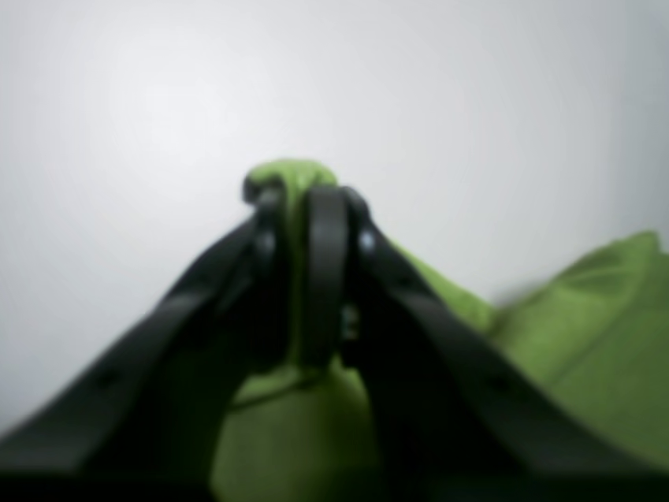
- What's the depth of the point at <37, 166> in this frame (inches)?
= 3.8
- What's the depth of the point at <608, 31> in this frame (inches)?
= 7.0
- What's the depth of the point at <124, 147> in this frame (inches)?
= 4.2
- What's the depth of the point at <564, 23> in this frame (inches)?
= 6.6
- What's the depth of the point at <16, 290> in this frame (inches)?
= 3.7
